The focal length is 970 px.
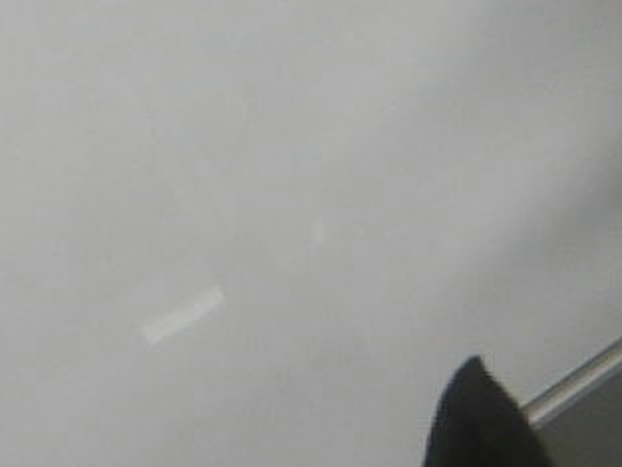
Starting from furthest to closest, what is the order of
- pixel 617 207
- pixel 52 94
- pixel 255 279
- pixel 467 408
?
pixel 617 207
pixel 255 279
pixel 52 94
pixel 467 408

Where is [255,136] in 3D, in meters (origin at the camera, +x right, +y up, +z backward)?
(-0.019, 0.034, -0.338)

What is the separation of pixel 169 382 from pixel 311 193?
0.087 meters

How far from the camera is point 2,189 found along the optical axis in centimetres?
29.5

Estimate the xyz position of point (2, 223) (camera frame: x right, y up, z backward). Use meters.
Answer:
(-0.097, 0.003, -0.299)

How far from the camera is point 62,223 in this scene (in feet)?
1.019

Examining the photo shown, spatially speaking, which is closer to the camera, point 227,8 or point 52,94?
point 52,94

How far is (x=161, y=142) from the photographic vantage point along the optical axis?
319mm

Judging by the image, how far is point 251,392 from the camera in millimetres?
379

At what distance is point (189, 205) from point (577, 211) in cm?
18.6

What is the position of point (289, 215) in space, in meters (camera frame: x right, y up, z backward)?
(-0.008, 0.007, -0.358)

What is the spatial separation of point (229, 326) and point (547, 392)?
185 millimetres

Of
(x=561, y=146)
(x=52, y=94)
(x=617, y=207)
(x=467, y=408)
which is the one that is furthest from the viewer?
(x=617, y=207)

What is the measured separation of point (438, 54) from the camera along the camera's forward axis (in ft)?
1.200

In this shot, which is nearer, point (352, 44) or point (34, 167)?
point (34, 167)

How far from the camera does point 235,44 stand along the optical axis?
0.321 meters

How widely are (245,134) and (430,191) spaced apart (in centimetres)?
8.9

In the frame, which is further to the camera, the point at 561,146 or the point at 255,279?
the point at 561,146

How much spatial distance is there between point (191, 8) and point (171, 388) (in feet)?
0.457

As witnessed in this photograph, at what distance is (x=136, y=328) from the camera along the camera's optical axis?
0.341m

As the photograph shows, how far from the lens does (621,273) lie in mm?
469

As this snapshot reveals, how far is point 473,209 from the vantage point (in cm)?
40.4

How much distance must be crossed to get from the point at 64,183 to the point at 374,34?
4.77 inches
